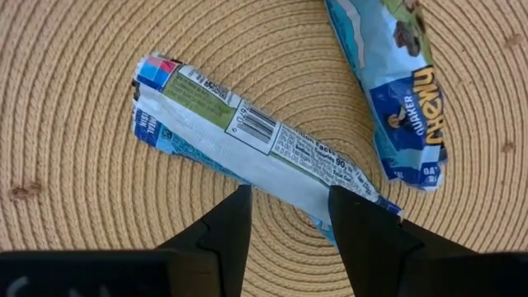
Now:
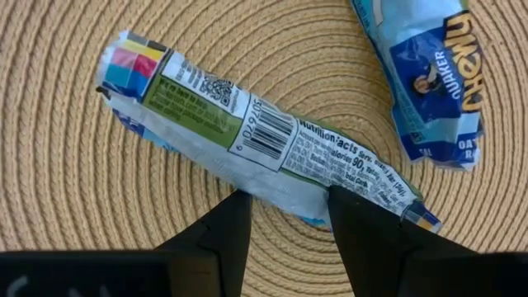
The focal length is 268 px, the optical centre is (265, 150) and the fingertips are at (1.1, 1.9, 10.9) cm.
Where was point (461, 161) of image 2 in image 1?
[425, 184]
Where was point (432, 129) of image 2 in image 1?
[403, 157]
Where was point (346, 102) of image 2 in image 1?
[334, 128]
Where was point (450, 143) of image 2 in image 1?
[415, 169]
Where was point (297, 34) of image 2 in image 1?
[295, 69]
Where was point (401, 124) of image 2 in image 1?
[380, 150]
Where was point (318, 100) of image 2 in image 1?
[310, 126]
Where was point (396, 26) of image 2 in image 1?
[374, 73]
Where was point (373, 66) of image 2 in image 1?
[358, 98]
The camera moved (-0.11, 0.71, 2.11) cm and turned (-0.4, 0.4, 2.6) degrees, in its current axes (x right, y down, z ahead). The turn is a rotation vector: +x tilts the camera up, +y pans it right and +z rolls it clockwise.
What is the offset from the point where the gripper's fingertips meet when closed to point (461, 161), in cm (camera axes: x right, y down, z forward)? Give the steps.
Same point in image 1: (425, 184)
Lens distortion: small
Without the rotation = (425, 184) rotated by (0.4, -0.4, -2.6) degrees = (424, 175)
Disparity in x = 424 - 461 = -37 px
Pixels from centre = 424 - 265 = 159 px
Depth = (focal length * move right - pixels from centre * move ahead) / disparity = (268 * (-0.11) - 159 * 2.11) / (-37) = (-29.48 - 335.49) / (-37) = -364.97 / (-37) = 9.9 cm
Right of the camera = (x - centre x) * depth / focal length = (461 - 265) * 9.9 / 268 = 7.2 cm
Down from the camera = (y - centre y) * depth / focal length = (161 - 150) * 9.9 / 268 = 0.4 cm
From the fingertips = (right, down, depth) - fingertips = (7.2, 0.4, 9.9) - (1.1, 1.9, 10.9) = (6.1, -1.5, -1.0) cm
Between the fingers? no
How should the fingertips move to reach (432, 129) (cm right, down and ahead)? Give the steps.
Same point in image 1: (403, 157)
Lens distortion: small
Without the rotation = (403, 157) rotated by (0.4, -0.4, -2.6) degrees = (401, 149)
Disparity in x = 401 - 432 = -31 px
Pixels from centre = 401 - 265 = 136 px
Depth = (focal length * move right - pixels from centre * move ahead) / disparity = (268 * (-0.11) - 136 * 2.11) / (-31) = (-29.48 - 286.96) / (-31) = -316.44 / (-31) = 10.2 cm
Right of the camera = (x - centre x) * depth / focal length = (432 - 265) * 10.2 / 268 = 6.4 cm
Down from the camera = (y - centre y) * depth / focal length = (129 - 150) * 10.2 / 268 = -0.8 cm
From the fingertips = (right, down, depth) - fingertips = (6.4, -0.8, 10.2) - (1.1, 1.9, 10.9) = (5.3, -2.7, -0.7) cm
Between the fingers? no
